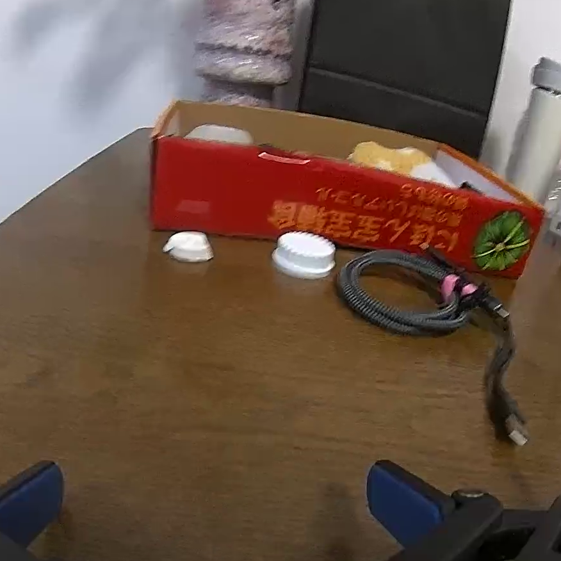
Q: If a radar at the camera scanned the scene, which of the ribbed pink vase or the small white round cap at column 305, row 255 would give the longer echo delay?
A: the ribbed pink vase
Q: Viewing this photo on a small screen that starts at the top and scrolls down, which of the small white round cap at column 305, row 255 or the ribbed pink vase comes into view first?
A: the ribbed pink vase
